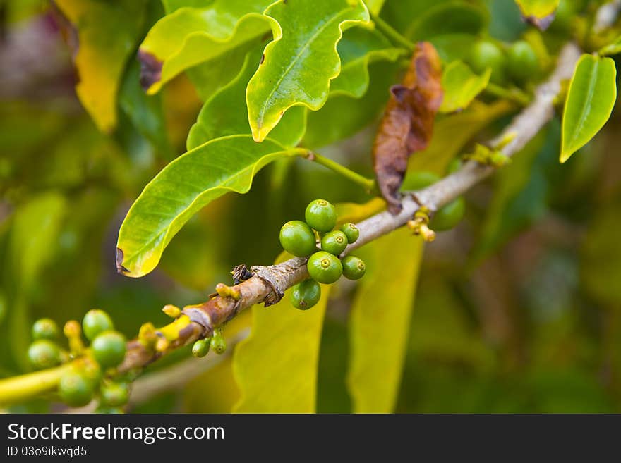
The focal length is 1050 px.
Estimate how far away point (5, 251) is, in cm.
53.6
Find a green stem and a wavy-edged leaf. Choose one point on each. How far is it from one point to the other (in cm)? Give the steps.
Green stem: pixel (342, 170), depth ≈ 33.0 cm
Wavy-edged leaf: pixel (382, 320), depth ≈ 42.4 cm
Offset across the image ≈ 5.8 cm
Depth offset = 42.4 - 33.0 = 9.4 cm
Distance = √(offset across the image² + depth offset²) = √(5.8² + 9.4²) = 11.0 cm
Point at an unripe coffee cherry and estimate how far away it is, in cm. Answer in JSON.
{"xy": [522, 62], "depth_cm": 39.0}
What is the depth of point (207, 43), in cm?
34.1
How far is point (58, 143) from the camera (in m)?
0.569
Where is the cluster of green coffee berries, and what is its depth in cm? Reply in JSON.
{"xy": [324, 257], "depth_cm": 29.6}
